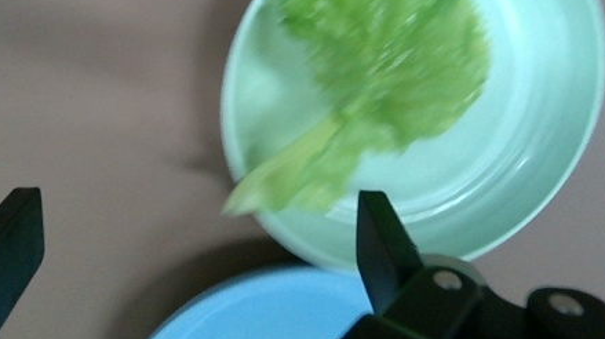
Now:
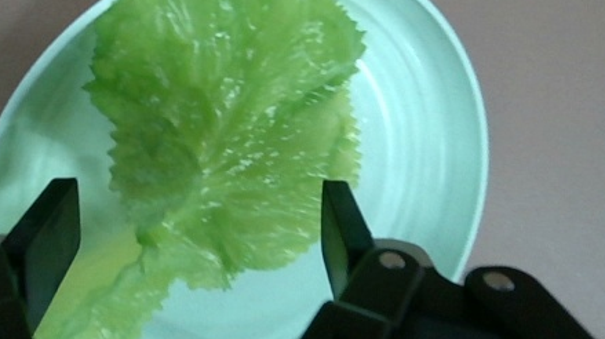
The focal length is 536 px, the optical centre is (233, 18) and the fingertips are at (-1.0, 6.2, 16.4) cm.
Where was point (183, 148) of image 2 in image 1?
[353, 53]
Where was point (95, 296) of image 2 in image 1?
[313, 161]
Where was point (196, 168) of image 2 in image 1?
[364, 69]
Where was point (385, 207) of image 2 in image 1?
[519, 81]
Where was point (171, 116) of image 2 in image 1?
[340, 33]
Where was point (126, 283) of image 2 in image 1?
[331, 152]
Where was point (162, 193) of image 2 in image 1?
[346, 84]
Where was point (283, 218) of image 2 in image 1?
[434, 98]
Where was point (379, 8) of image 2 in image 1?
out of view
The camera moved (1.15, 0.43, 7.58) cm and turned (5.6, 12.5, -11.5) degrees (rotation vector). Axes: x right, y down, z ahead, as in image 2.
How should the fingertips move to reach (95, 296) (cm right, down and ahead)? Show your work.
Match in image 1: (313, 161)
Lens distortion: small
Without the rotation = (313, 161) rotated by (-5.6, -12.5, 11.5) degrees = (160, 220)
Shift in y = 220 - 296 = -76 px
Pixels from centre = 220 - 18 = 202 px
Depth = (focal length × move down - pixels from centre × move ahead) / shift = (536 × 0.43 - 202 × 7.58) / (-76) = (230.48 - 1531.16) / (-76) = -1300.68 / (-76) = 17.1 cm
Right of the camera = (x - centre x) × depth / focal length = (95 - 233) × 17.1 / 536 = -4.4 cm
Down from the camera = (y - centre y) × depth / focal length = (296 - 18) × 17.1 / 536 = 8.9 cm
Offset = (right, down, depth) - fingertips = (-4.4, 8.9, 17.1) - (-1.0, 6.2, 16.4) = (-3.4, 2.7, 0.7) cm
Is that point where the fingertips would close? no
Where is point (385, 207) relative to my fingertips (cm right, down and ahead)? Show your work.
Match in image 1: (519, 81)
Lens distortion: small
Without the rotation = (519, 81) rotated by (-5.6, -12.5, 11.5) degrees = (366, 169)
Shift in y = 169 - 207 = -38 px
Pixels from centre = 169 - 18 = 151 px
Depth = (focal length × move down - pixels from centre × move ahead) / shift = (536 × 0.43 - 151 × 7.58) / (-38) = (230.48 - 1144.58) / (-38) = -914.1 / (-38) = 24.1 cm
Right of the camera = (x - centre x) × depth / focal length = (385 - 233) × 24.1 / 536 = 6.8 cm
Down from the camera = (y - centre y) × depth / focal length = (207 - 18) × 24.1 / 536 = 8.5 cm
Offset = (right, down, depth) - fingertips = (6.8, 8.5, 24.1) - (-1.0, 6.2, 16.4) = (7.8, 2.3, 7.7) cm
Is that point where the fingertips would close? no
